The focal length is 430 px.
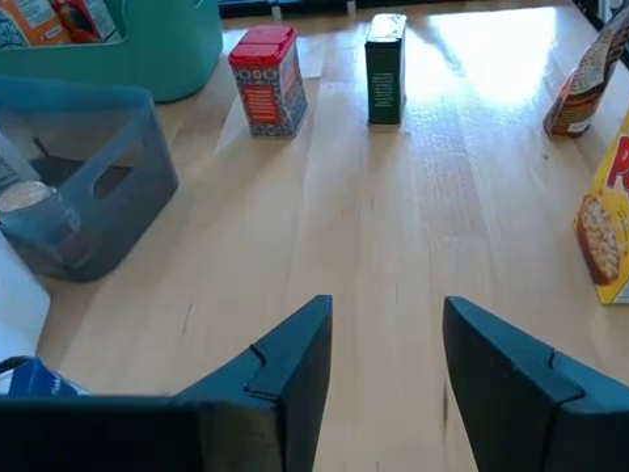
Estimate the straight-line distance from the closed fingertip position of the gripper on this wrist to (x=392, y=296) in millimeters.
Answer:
174

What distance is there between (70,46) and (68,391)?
39.9 cm

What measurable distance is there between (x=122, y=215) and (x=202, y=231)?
2.34 inches

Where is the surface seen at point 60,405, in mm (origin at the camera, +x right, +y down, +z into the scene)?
(-21, 14, 37)

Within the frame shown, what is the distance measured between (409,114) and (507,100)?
0.330 feet

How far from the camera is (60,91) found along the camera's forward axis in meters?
0.372

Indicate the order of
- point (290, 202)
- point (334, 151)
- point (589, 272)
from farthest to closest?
point (334, 151), point (290, 202), point (589, 272)

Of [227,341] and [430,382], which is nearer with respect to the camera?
[430,382]

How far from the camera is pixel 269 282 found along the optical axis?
301 millimetres

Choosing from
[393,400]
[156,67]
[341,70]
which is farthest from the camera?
[341,70]

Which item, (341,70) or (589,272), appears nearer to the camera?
(589,272)

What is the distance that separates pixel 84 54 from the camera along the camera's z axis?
435 mm

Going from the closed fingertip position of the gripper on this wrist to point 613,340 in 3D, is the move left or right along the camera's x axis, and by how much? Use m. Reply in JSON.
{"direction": "right", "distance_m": 0.158}

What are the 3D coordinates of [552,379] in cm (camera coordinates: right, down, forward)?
(3.6, 2.2, 6.1)

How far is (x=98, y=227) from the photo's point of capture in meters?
0.319

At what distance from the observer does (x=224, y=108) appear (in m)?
0.465

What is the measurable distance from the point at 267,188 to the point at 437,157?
0.150 meters

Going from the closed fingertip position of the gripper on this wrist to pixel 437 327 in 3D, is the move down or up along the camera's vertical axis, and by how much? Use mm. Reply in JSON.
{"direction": "down", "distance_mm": 37}

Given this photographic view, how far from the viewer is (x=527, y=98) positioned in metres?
0.408

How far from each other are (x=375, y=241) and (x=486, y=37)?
1.163ft

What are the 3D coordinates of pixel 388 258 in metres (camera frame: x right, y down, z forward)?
(0.053, 0.016, 0.299)

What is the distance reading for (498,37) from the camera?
50.0 centimetres

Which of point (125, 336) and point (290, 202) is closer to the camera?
point (125, 336)

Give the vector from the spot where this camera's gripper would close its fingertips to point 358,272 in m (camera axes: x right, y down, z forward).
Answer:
(0.012, 0.005, 0.188)

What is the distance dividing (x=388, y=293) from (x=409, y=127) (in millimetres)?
189

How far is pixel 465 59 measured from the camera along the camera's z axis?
473mm

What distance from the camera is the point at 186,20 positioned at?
438 mm
